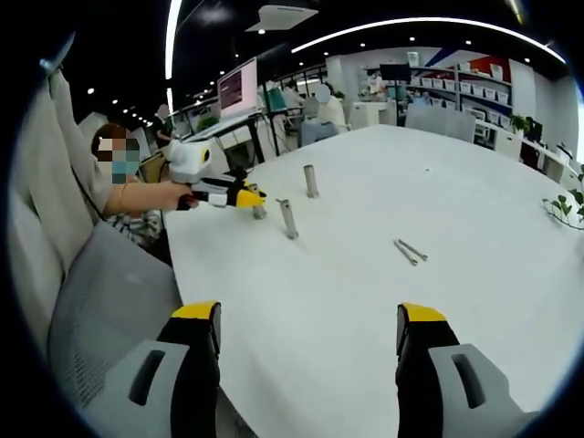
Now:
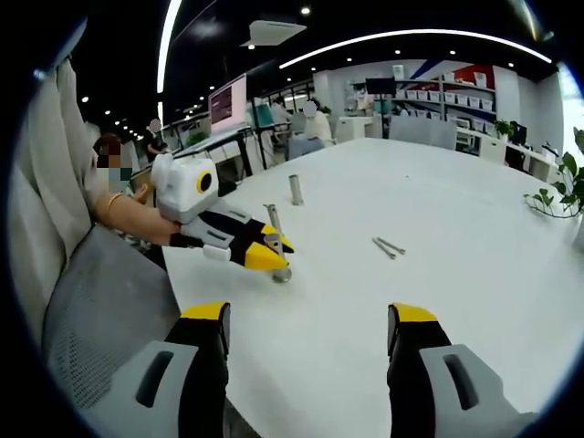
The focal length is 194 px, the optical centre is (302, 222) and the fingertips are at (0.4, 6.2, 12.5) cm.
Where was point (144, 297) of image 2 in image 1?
[148, 297]
